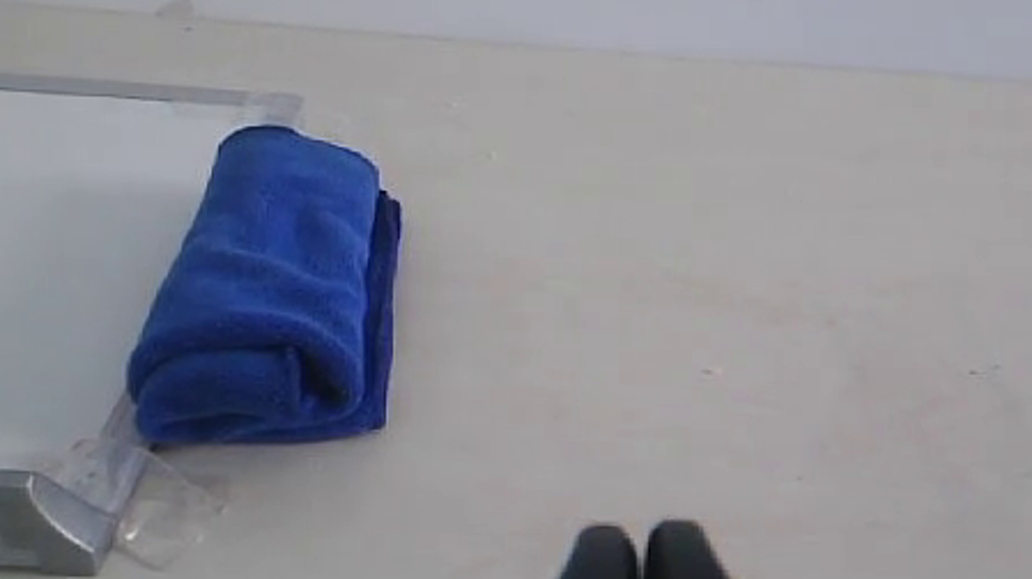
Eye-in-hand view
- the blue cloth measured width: 8cm
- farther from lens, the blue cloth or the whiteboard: The whiteboard
